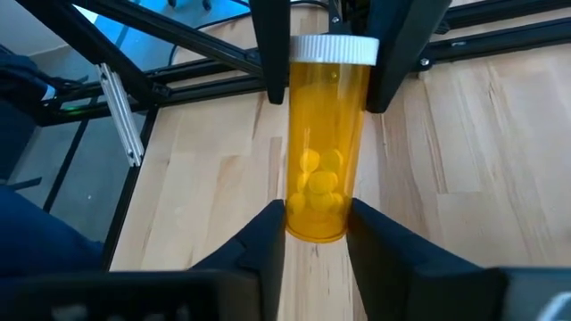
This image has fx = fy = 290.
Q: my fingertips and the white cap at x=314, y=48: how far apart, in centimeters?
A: Around 5.8 centimeters.
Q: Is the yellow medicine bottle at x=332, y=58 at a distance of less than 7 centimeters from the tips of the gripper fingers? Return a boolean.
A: True
